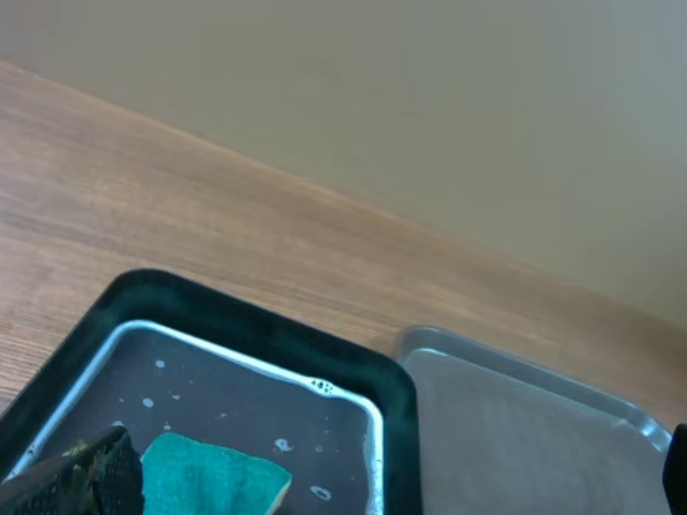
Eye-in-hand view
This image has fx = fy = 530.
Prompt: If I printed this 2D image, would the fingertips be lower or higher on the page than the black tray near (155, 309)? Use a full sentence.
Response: In the 2D image, the fingertips appear lower than the black tray near (155, 309).

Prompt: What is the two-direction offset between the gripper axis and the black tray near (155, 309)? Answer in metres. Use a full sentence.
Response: The sideways and vertical offset from the gripper's axis to the black tray near (155, 309) is 0.146 metres to the left and 0.086 metres down.

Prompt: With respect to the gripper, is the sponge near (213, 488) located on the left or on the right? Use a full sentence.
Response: The side of the gripper that the sponge near (213, 488) is on is the left.

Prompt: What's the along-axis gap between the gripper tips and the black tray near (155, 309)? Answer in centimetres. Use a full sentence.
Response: The black tray near (155, 309) lies ahead of the gripper tips, along the gripper axis, by 19.5 centimetres.

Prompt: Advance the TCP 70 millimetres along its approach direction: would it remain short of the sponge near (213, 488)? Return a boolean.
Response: true

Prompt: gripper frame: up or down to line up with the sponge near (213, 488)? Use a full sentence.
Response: For pointing at the sponge near (213, 488), the required vertical shift in the tool frame is down.

